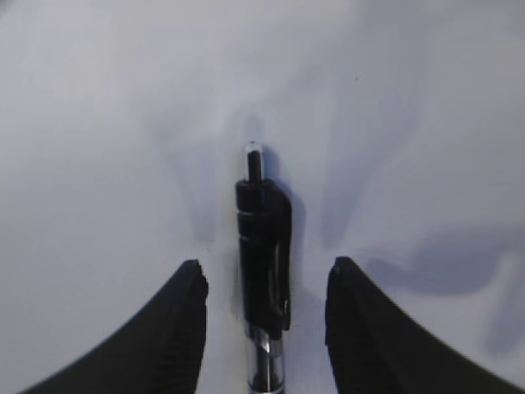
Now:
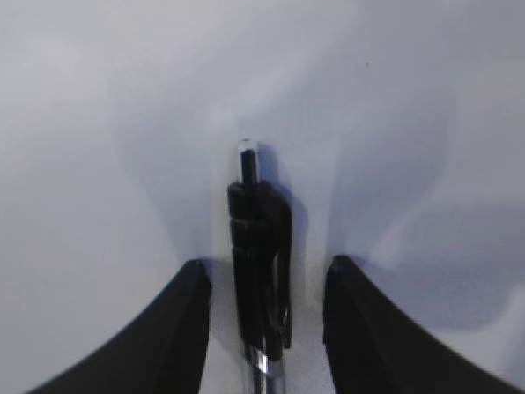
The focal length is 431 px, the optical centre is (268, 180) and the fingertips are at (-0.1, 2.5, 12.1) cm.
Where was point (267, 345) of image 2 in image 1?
[269, 325]
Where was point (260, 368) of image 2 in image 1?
[263, 347]
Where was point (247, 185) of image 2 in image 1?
[253, 182]
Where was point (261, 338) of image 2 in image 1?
[263, 319]
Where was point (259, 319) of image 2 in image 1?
[262, 302]
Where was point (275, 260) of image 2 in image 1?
[276, 249]
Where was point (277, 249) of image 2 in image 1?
[278, 240]
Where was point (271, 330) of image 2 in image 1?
[273, 311]
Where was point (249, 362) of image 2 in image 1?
[253, 341]
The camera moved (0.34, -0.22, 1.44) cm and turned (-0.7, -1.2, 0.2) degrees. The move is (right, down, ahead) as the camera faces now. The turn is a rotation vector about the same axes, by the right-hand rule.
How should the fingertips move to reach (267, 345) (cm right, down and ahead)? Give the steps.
Same point in image 1: (269, 325)
Lens distortion: small
Without the rotation = (269, 325) rotated by (0.7, 1.2, -0.2) degrees = (279, 319)
Disparity in y = 319 - 345 = -26 px
Pixels from centre = 319 - 180 = 139 px
Depth = (focal length · move down - pixels from centre · move ahead) / disparity = (431 · (-0.22) - 139 · 1.44) / (-26) = (-94.82 - 200.16) / (-26) = -294.98 / (-26) = 11.3 cm
Right of the camera = (x - centre x) · depth / focal length = (267 - 268) · 11.3 / 431 = 0.0 cm
Down from the camera = (y - centre y) · depth / focal length = (345 - 180) · 11.3 / 431 = 4.3 cm
Offset = (right, down, depth) - fingertips = (0.0, 4.3, 11.3) - (-0.1, 2.5, 12.1) = (0.1, 1.8, -0.8) cm
Would closing now pinch that exact spot? maybe
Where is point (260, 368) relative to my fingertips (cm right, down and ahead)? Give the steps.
Same point in image 1: (263, 347)
Lens distortion: small
Without the rotation = (263, 347) rotated by (0.7, 1.2, -0.2) degrees = (273, 341)
Disparity in y = 341 - 368 = -27 px
Pixels from centre = 341 - 180 = 161 px
Depth = (focal length · move down - pixels from centre · move ahead) / disparity = (431 · (-0.22) - 161 · 1.44) / (-27) = (-94.82 - 231.84) / (-27) = -326.66 / (-27) = 12.1 cm
Right of the camera = (x - centre x) · depth / focal length = (260 - 268) · 12.1 / 431 = -0.2 cm
Down from the camera = (y - centre y) · depth / focal length = (368 - 180) · 12.1 / 431 = 5.3 cm
Offset = (right, down, depth) - fingertips = (-0.2, 5.3, 12.1) - (-0.1, 2.5, 12.1) = (-0.1, 2.8, 0.0) cm
Would closing now pinch that exact spot? no
